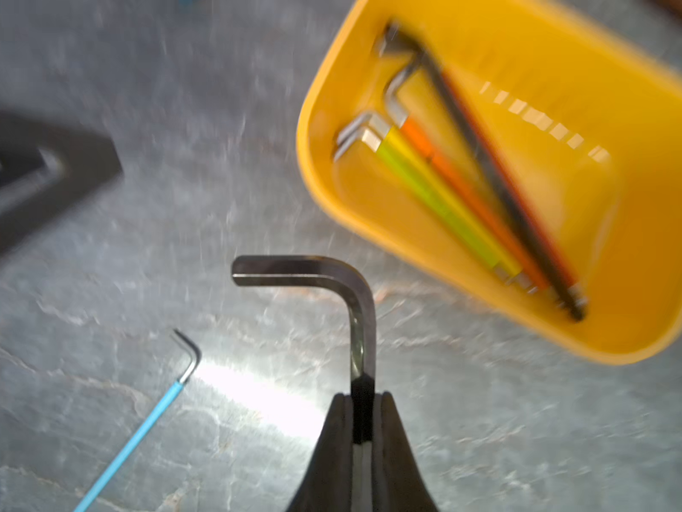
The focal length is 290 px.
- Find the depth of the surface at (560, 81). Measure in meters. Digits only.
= 0.180
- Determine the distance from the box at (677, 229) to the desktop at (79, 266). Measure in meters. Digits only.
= 0.407
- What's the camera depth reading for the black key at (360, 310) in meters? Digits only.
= 0.098
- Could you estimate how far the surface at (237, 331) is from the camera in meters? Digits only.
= 0.213
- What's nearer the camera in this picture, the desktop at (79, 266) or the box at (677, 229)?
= box
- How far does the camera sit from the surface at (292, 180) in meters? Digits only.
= 0.216
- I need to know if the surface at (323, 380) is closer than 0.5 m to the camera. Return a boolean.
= true
